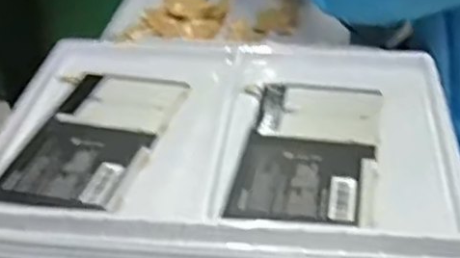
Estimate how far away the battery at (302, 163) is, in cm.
48.2
